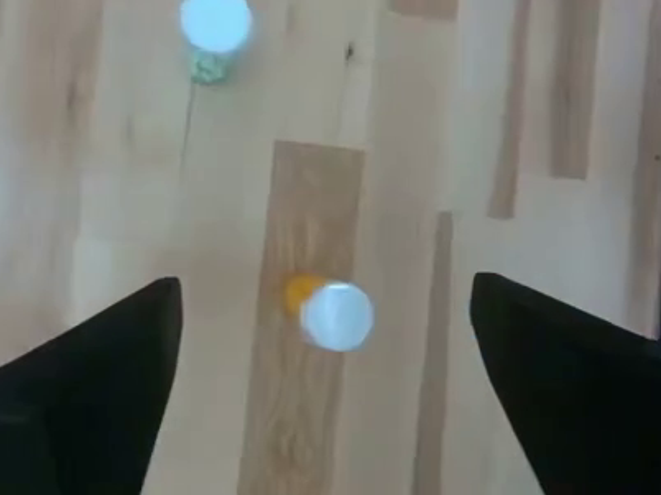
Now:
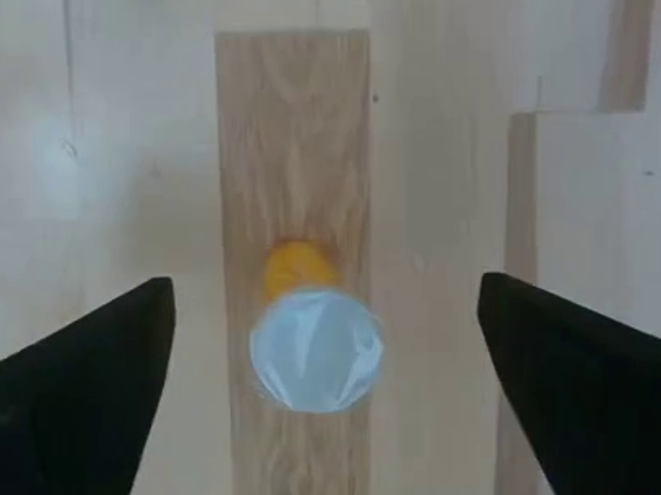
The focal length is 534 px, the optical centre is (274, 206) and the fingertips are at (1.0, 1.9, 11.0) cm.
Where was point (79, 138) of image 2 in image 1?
[179, 197]
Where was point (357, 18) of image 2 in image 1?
[359, 143]
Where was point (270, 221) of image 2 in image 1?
[293, 259]
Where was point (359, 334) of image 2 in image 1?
[366, 310]
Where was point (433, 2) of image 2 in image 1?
[402, 140]
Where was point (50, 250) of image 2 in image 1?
[147, 263]
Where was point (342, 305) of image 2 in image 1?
[359, 294]
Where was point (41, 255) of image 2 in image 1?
[141, 266]
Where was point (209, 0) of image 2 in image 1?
[274, 121]
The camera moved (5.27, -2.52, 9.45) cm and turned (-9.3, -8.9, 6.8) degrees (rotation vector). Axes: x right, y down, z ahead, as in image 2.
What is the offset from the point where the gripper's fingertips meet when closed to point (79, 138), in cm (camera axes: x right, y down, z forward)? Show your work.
Same point in image 1: (179, 197)
Lens distortion: small
Without the rotation = (179, 197) rotated by (9.3, 8.9, -6.8) degrees = (257, 117)
Shift in x = 257 − 79 = 178 px
Pixels from centre = 257 − 274 = -17 px
Depth = (focal length × move right − pixels from centre × move ahead) ÷ shift = (534 × 5.27 − (-17) × 9.45) ÷ 178 = (2814.18 − (-160.65)) ÷ 178 = 2974.83 ÷ 178 = 16.7 cm
Right of the camera = (x − centre x) × depth ÷ focal length = (79 − 274) × 16.7 ÷ 534 = -6.1 cm
Down from the camera = (y − centre y) × depth ÷ focal length = (138 − 206) × 16.7 ÷ 534 = -2.1 cm
Offset = (right, down, depth) − fingertips = (-6.1, -2.1, 16.7) − (1.0, 1.9, 11.0) = (-7.1, -4.0, 5.7) cm
Would the fingertips close on that exact spot? no
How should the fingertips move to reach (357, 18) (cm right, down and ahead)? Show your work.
Same point in image 1: (359, 143)
Lens distortion: small
Without the rotation = (359, 143) rotated by (9.3, 8.9, -6.8) degrees = (437, 33)
Shift in x = 437 − 357 = 80 px
Pixels from centre = 437 − 274 = 163 px
Depth = (focal length × move right − pixels from centre × move ahead) ÷ shift = (534 × 5.27 − 163 × 9.45) ÷ 80 = (2814.18 − 1540.35) ÷ 80 = 1273.83 ÷ 80 = 15.9 cm
Right of the camera = (x − centre x) × depth ÷ focal length = (357 − 274) × 15.9 ÷ 534 = 2.5 cm
Down from the camera = (y − centre y) × depth ÷ focal length = (18 − 206) × 15.9 ÷ 534 = -5.6 cm
Offset = (right, down, depth) − fingertips = (2.5, -5.6, 15.9) − (1.0, 1.9, 11.0) = (1.5, -7.5, 4.9) cm
Would the fingertips close on that exact spot? no
